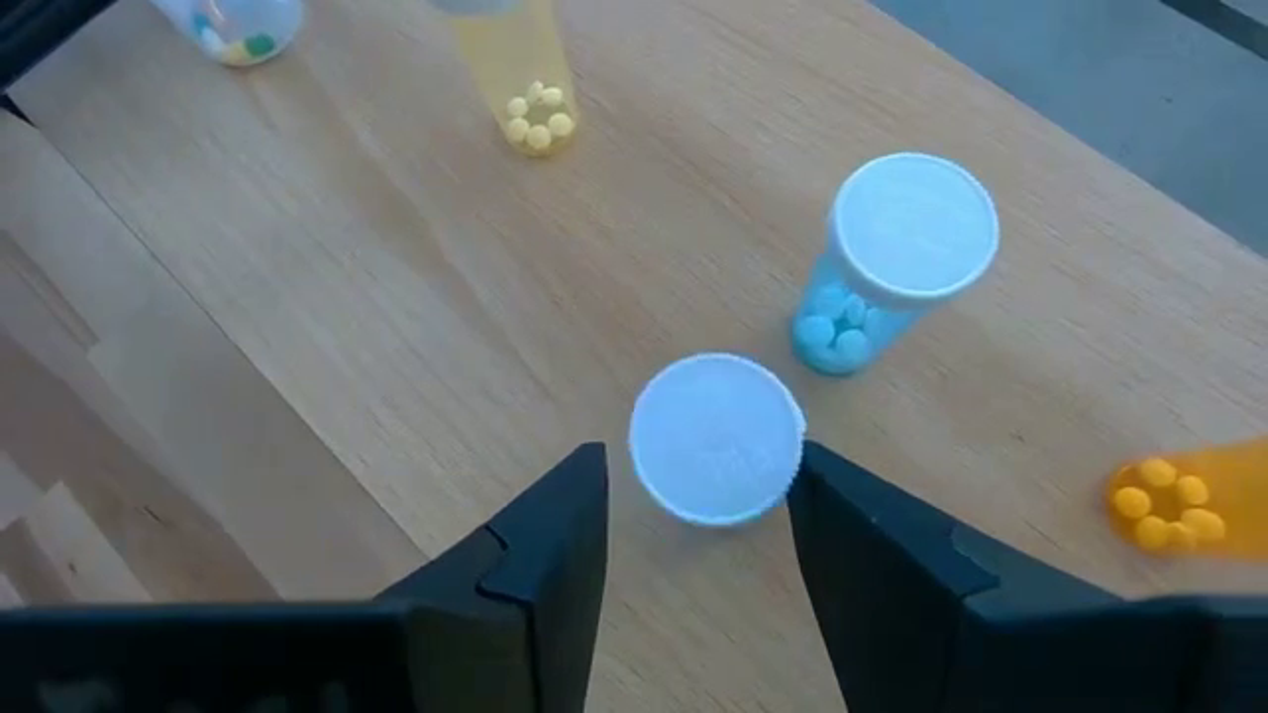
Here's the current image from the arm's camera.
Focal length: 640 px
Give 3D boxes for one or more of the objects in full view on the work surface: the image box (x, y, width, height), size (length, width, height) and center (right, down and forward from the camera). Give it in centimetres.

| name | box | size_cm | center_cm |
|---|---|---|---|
| clear pill bottle | [791, 153, 208, 223] | [2.6, 2.5, 6.2] | [4.8, -1.3, 13.2] |

